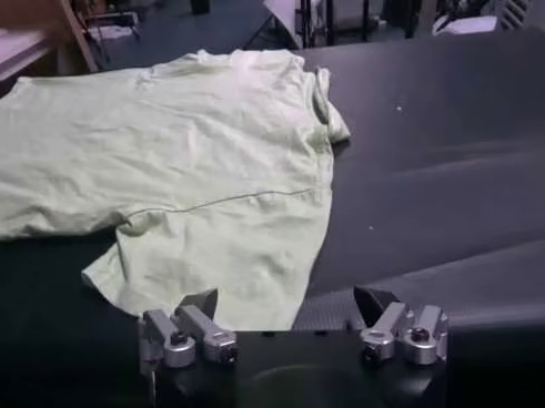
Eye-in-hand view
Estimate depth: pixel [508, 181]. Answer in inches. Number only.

13

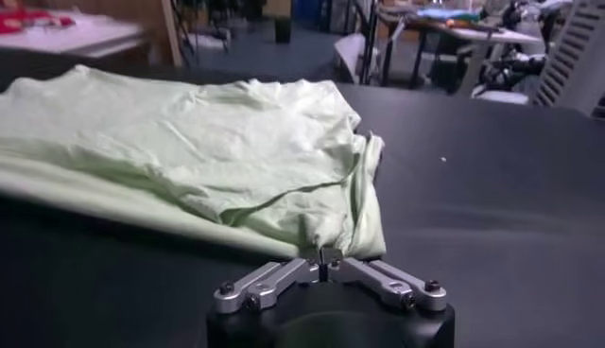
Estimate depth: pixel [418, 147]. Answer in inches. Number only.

16

